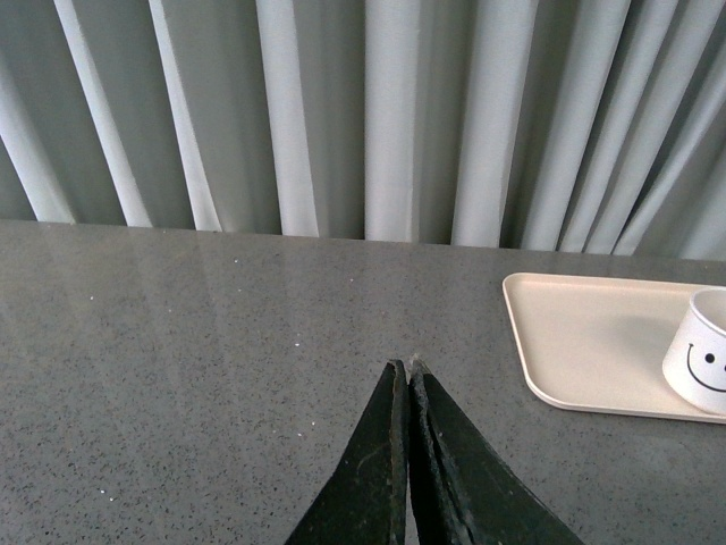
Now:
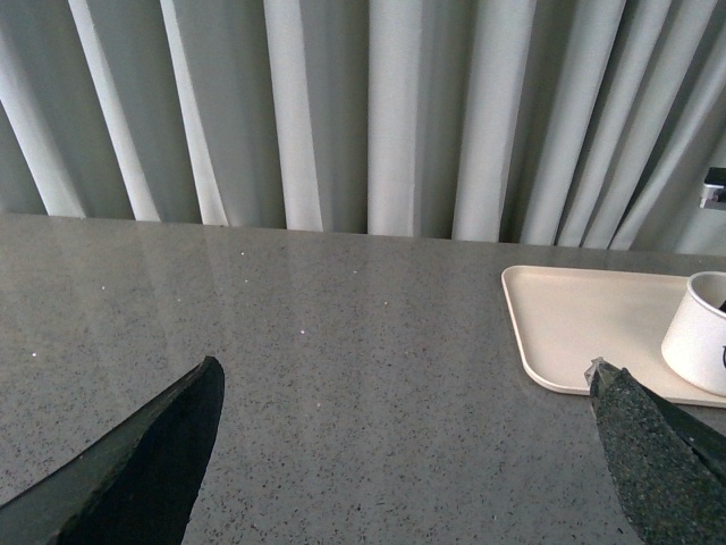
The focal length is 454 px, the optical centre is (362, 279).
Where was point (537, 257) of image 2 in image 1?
[538, 263]
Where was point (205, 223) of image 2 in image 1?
[198, 228]
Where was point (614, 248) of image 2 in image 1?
[617, 253]
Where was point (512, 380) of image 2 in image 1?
[514, 396]
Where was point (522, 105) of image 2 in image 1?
[523, 107]
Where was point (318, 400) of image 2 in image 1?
[312, 418]
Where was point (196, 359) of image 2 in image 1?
[187, 374]
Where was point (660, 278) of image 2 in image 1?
[666, 286]
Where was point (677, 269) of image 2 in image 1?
[682, 275]
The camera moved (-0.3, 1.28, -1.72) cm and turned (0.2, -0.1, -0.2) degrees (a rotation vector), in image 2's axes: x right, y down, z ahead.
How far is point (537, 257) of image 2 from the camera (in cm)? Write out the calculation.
In image 1: (538, 263)
Lens distortion: small
Corrected for the turn = (538, 263) rotated by (-0.2, 0.1, 0.2) degrees = (539, 265)
Disparity in y = 265 − 257 = 8 px, too small to triangulate
Depth ≈ 65.3 cm
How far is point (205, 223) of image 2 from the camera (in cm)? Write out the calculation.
In image 1: (198, 228)
Lens distortion: small
Corrected for the turn = (198, 228) rotated by (-0.2, 0.1, 0.2) degrees = (199, 229)
Disparity in x = 199 − 205 = -6 px, too small to triangulate
Depth ≈ 74.3 cm
